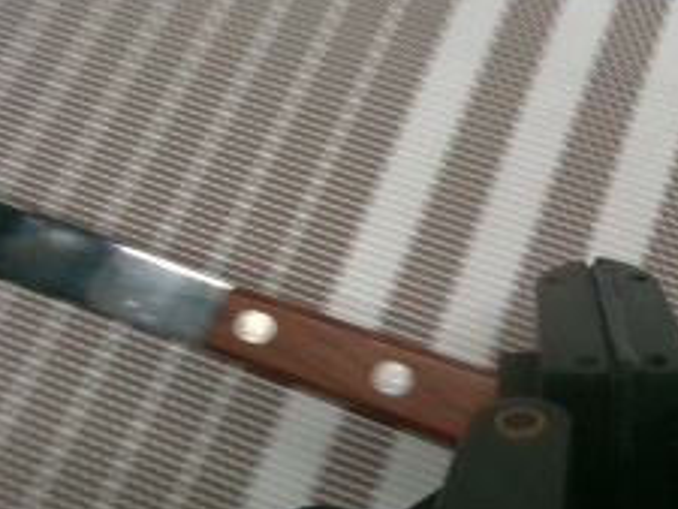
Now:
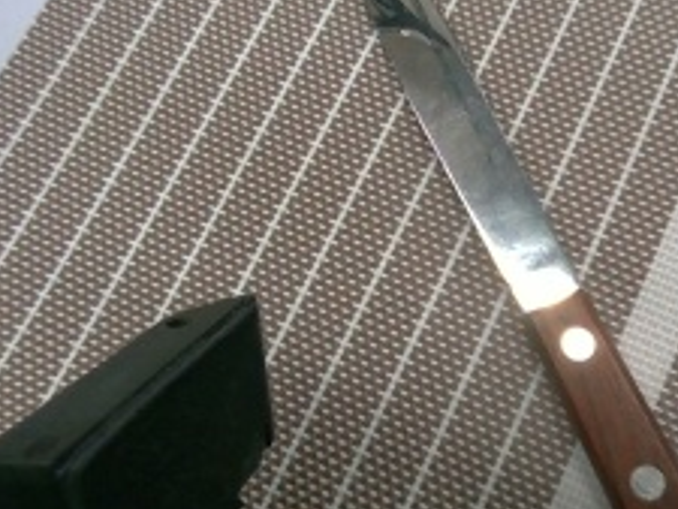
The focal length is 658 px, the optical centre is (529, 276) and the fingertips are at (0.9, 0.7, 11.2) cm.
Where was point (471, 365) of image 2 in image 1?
[153, 403]
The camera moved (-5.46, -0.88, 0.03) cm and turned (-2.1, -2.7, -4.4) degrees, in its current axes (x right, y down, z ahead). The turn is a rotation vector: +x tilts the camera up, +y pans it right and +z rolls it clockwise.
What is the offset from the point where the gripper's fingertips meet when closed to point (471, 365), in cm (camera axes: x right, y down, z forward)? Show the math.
Same point in image 1: (153, 403)
Lens distortion: small
Without the rotation = (153, 403) rotated by (2.1, 2.7, 4.4) degrees = (188, 348)
Disparity in x = 188 - 471 = -283 px
Pixels from centre = 188 - 529 = -341 px
Depth = (focal length × move right - pixels from centre × move ahead) / disparity = (658 × (-5.46) - (-341) × 0.03) / (-283) = (-3592.68 - (-10.23)) / (-283) = -3582.45 / (-283) = 12.7 cm
Right of the camera = (x - centre x) × depth / focal length = (471 - 529) × 12.7 / 658 = -1.1 cm
Down from the camera = (y - centre y) × depth / focal length = (365 - 276) × 12.7 / 658 = 1.7 cm
From the fingertips = (right, down, depth) - fingertips = (-1.1, 1.7, 12.7) - (0.9, 0.7, 11.2) = (-2.0, 1.0, 1.5) cm
If I closed now, would that point be between the fingertips? maybe
